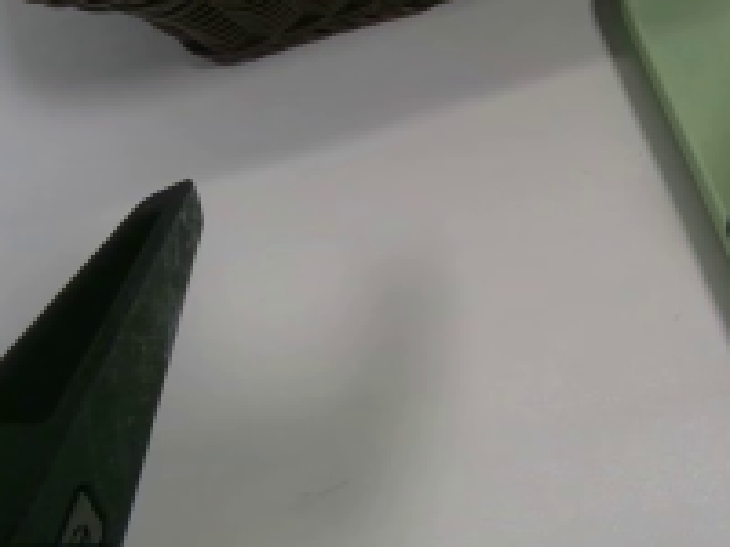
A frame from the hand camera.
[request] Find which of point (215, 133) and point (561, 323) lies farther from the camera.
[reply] Point (215, 133)
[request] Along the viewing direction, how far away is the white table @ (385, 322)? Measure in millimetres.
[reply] 253 millimetres
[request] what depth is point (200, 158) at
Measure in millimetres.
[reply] 284 millimetres
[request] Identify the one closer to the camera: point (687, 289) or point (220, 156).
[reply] Point (687, 289)
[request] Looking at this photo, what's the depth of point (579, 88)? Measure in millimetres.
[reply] 268 millimetres
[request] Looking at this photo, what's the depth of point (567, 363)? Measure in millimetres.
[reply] 239 millimetres
